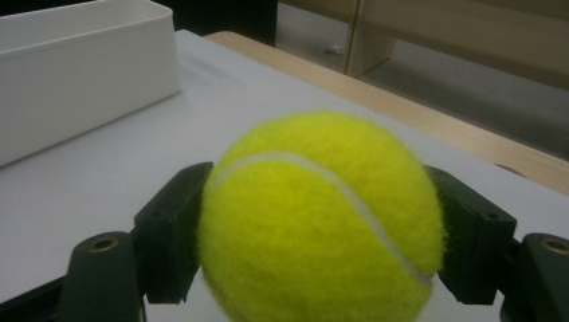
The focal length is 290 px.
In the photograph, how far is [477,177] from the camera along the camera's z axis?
28.0cm

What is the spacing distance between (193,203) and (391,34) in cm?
171.5

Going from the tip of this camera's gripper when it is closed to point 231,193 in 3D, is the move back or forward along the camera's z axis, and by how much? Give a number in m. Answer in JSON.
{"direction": "back", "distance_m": 0.044}

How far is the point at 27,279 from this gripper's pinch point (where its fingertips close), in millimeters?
209

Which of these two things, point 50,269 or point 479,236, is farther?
point 50,269

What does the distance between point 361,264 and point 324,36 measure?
8.309 feet

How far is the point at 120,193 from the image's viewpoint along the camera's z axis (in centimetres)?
24.8

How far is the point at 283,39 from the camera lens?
230.6 centimetres

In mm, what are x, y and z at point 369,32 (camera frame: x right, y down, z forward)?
(507, -758, 1722)

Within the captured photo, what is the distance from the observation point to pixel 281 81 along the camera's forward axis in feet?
1.31

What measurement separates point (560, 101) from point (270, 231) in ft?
7.87

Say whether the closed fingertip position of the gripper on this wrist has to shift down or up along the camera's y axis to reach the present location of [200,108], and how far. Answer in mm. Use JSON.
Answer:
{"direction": "up", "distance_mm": 69}

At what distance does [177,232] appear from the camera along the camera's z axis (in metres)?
0.07

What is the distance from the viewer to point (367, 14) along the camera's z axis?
61.34 inches

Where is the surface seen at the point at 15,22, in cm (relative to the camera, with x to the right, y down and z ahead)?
(-26.8, -13.8, 29.0)

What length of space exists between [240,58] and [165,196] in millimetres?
414

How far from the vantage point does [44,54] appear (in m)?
0.24

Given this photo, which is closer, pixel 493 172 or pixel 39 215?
pixel 39 215

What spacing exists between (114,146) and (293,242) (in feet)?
0.94

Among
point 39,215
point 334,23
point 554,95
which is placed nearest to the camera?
point 39,215

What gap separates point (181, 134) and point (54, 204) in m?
0.12

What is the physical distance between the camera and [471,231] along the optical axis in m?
0.07

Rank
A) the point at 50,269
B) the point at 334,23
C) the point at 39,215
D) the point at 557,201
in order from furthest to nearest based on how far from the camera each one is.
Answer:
the point at 334,23 > the point at 557,201 > the point at 39,215 > the point at 50,269

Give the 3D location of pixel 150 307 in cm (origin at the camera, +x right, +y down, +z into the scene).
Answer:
(-8.4, 9.3, 18.2)

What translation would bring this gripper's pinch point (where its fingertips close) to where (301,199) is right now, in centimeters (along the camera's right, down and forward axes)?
(-0.5, 0.2, -5.0)

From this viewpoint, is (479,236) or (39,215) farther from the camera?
(39,215)

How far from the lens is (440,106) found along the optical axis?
1.67m
